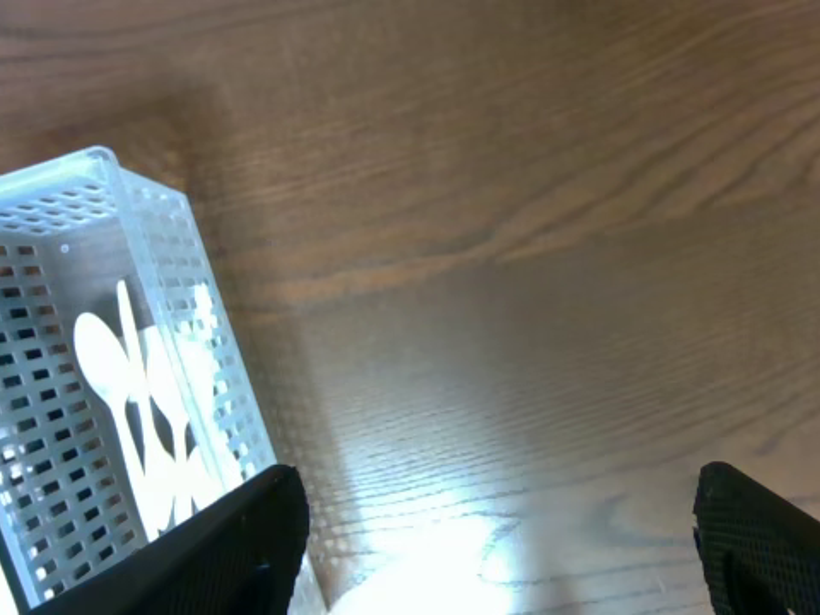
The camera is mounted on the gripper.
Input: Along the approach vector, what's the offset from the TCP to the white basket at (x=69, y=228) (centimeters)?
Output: 27.9 cm
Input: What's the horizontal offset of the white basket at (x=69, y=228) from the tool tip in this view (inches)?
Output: 11.1 in to the left
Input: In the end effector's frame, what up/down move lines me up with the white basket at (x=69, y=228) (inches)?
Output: 1.3 in down
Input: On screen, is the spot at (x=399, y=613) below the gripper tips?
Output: yes
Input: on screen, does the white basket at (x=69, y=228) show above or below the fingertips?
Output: above
